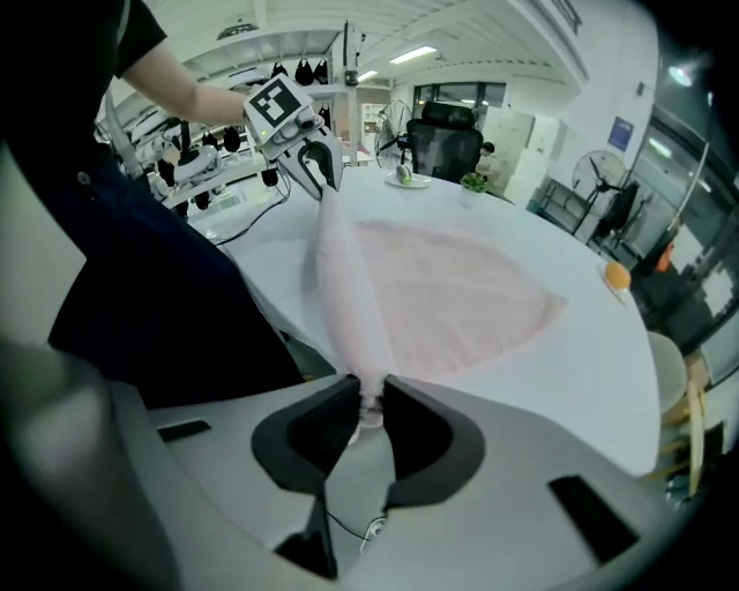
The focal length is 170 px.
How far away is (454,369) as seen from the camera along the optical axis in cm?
16.4

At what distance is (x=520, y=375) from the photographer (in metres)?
0.152

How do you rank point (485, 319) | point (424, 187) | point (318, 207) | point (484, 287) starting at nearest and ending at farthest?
point (485, 319) < point (484, 287) < point (318, 207) < point (424, 187)

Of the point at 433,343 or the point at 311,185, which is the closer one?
the point at 433,343

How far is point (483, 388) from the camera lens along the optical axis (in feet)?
0.490

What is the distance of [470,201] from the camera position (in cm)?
39.6

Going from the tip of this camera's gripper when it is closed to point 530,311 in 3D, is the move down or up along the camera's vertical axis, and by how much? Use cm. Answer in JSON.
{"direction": "up", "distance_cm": 2.5}

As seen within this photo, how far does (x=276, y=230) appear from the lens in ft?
1.101

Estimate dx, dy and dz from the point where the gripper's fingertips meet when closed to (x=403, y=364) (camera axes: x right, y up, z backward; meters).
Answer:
(0.040, -0.021, -0.064)

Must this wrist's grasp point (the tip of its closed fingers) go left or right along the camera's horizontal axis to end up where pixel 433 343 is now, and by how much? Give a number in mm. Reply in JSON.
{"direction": "right", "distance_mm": 76}

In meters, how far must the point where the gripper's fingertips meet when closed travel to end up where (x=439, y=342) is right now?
0.114

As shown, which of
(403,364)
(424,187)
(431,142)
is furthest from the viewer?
(431,142)

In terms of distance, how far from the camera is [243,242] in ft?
1.036

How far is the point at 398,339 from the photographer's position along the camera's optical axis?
18.8 cm

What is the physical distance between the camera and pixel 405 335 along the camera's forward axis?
7.53 inches

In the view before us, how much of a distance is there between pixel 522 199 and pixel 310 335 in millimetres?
3431

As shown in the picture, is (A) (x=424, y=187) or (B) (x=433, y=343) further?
(A) (x=424, y=187)

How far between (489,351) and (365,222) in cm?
31.1

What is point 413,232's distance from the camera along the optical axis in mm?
319

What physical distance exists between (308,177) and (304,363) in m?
0.871

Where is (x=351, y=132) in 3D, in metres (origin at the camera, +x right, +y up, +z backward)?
(-0.132, 1.040, -0.886)

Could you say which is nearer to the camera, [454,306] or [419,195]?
[454,306]

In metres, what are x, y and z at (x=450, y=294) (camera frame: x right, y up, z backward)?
(0.108, -0.003, -0.226)

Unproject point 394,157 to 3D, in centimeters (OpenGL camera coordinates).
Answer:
(23.3, 141.0, -154.2)

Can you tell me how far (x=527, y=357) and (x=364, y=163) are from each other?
8.214 ft

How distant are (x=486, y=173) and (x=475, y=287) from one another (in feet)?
12.059

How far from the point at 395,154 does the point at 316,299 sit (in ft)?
6.463
